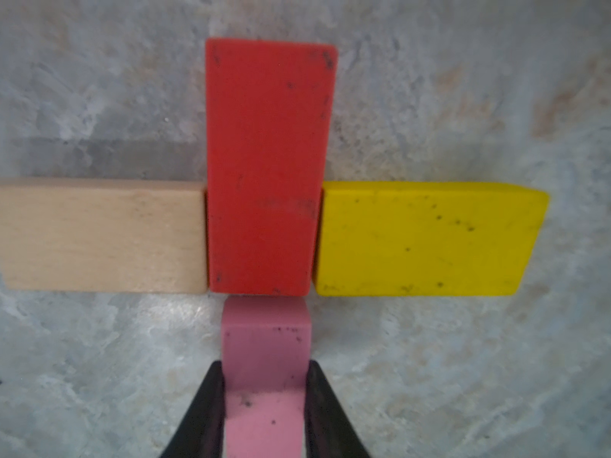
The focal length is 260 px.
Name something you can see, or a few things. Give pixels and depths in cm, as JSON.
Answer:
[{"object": "yellow block", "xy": [424, 238], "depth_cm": 8.1}, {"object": "pink block", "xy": [266, 337], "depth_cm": 7.7}, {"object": "wood block", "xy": [95, 233], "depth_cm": 6.4}, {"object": "red block", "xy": [266, 159], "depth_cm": 6.6}]

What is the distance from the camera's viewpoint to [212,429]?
0.221 ft

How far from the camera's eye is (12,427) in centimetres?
9.4

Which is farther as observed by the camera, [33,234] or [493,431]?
[493,431]

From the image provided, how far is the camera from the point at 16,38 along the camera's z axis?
5.8 centimetres

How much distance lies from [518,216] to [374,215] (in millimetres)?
41

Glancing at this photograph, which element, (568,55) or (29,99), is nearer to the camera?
(29,99)

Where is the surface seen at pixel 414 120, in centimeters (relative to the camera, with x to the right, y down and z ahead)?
(3.2, -3.1, 8.4)

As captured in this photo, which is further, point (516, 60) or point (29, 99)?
point (516, 60)

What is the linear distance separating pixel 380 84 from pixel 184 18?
0.187ft

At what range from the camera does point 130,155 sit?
2.83 inches

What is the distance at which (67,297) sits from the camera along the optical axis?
82 mm

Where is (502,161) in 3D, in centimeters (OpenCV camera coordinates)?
(6.2, -2.0, 9.3)

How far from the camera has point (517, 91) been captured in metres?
0.087

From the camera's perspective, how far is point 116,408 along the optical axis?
100 millimetres

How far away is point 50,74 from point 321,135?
77 mm

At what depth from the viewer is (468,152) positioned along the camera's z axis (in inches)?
3.56

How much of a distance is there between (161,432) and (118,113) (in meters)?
0.124
